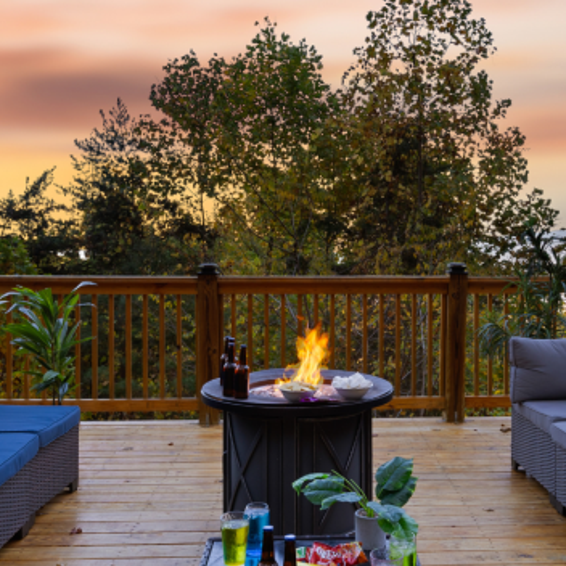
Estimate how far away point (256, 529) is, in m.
1.975
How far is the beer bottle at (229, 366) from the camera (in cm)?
312.5
